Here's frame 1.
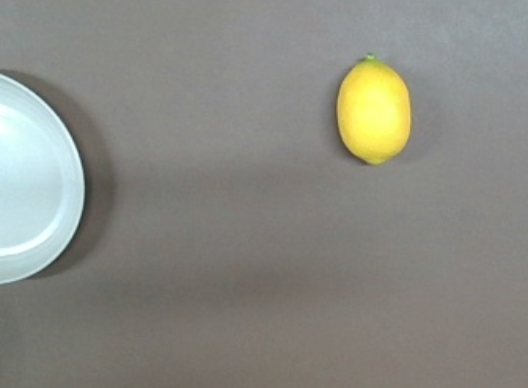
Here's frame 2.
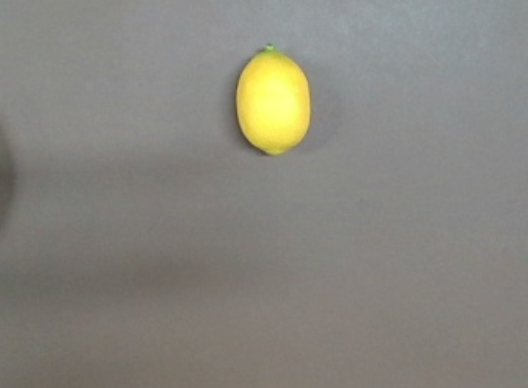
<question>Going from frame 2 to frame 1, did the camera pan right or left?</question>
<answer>left</answer>
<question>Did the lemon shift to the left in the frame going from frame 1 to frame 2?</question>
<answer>yes</answer>
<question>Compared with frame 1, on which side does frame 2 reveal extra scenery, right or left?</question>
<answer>right</answer>
